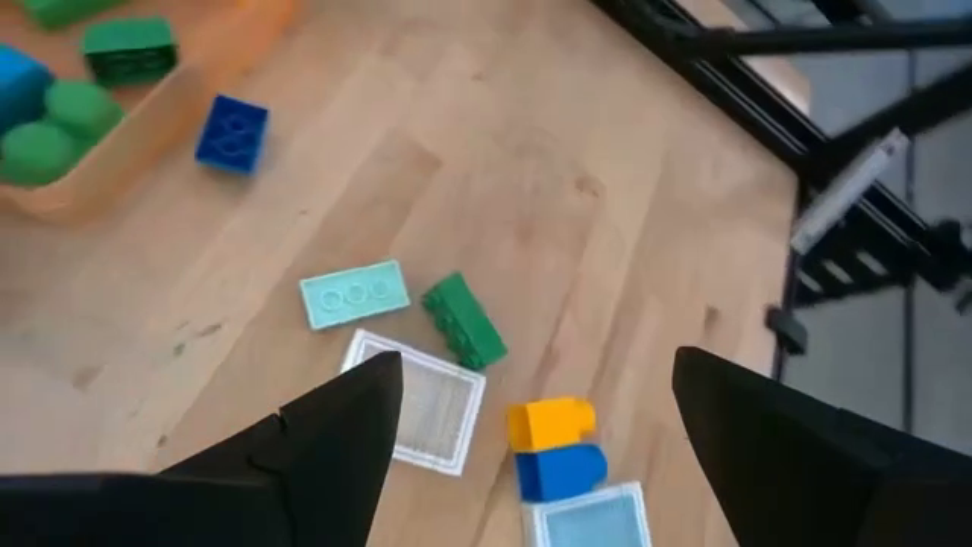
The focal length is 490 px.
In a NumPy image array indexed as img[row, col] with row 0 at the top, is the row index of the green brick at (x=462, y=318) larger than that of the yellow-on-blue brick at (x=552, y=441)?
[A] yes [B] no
B
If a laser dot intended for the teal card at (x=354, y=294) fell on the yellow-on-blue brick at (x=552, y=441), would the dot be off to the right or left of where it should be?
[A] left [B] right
B
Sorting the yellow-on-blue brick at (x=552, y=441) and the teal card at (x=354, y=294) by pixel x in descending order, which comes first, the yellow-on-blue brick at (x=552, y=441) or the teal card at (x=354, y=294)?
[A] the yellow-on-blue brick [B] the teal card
A
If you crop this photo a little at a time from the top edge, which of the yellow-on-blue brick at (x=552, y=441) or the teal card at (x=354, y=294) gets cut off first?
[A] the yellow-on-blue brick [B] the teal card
B
